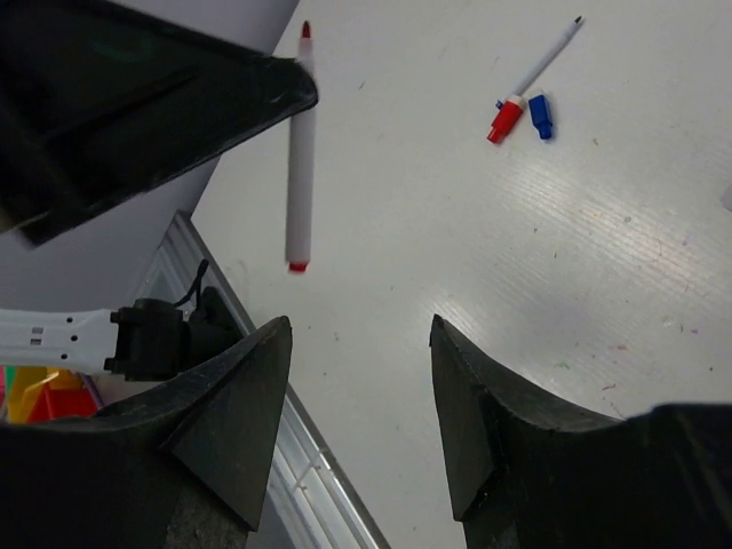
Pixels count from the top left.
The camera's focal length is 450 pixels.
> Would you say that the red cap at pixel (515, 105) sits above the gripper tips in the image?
Yes.
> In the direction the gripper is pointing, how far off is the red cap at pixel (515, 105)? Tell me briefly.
Something like 25.6 cm.
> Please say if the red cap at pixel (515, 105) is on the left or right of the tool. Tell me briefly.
Right, that's it.
